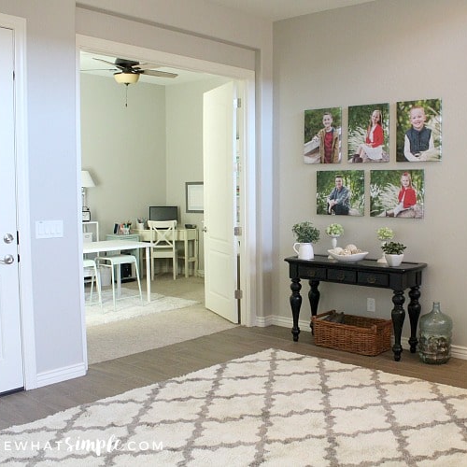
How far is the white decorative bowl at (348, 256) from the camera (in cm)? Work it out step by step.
Opposite edges: (328, 251), (367, 254)
Actual span ≈ 31.9 cm
Span in pixels = √((367 − 328)² + (254 − 251)²) = 39 px
Focal length ≈ 610 px
Distance = focal length × actual span / span in pixels = 610 × 31.9 / 39 = 498.9 cm
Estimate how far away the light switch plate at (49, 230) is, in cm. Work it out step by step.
Opposite edges: (35, 230), (63, 228)
Actual span ≈ 18.8 cm
Span in pixels = √((63 − 35)² + (230 − 228)²) = 28 px
Distance = focal length × actual span / span in pixels = 610 × 18.8 / 28 = 409.6 cm
